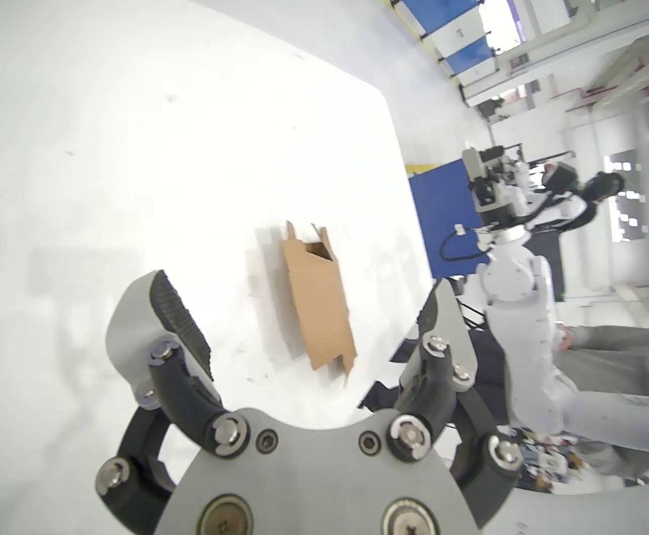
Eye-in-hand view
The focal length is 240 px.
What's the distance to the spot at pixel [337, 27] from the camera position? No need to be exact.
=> 191 centimetres
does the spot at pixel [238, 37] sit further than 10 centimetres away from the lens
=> yes
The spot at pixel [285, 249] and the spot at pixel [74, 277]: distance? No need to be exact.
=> 18 centimetres
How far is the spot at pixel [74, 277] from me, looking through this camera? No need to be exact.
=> 17 centimetres
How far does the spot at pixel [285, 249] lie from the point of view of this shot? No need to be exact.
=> 27 centimetres
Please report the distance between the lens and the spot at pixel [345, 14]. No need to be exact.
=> 203 centimetres
